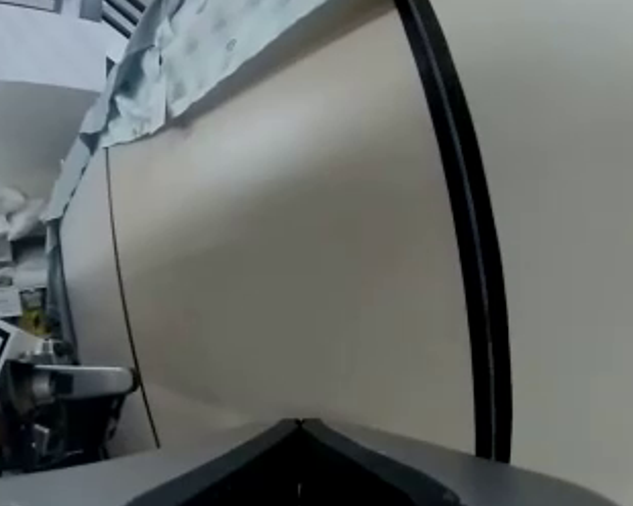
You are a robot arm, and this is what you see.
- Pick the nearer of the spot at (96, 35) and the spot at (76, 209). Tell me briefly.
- Looks like the spot at (76, 209).
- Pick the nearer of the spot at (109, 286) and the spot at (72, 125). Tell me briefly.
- Looks like the spot at (109, 286).
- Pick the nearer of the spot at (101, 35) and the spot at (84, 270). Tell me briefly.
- Looks like the spot at (84, 270).
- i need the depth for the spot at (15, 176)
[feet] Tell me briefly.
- I'd say 5.7 feet.
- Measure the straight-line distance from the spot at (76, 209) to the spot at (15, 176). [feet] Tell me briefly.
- Just about 5.7 feet.
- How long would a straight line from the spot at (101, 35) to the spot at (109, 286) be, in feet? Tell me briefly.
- That's roughly 6.9 feet.
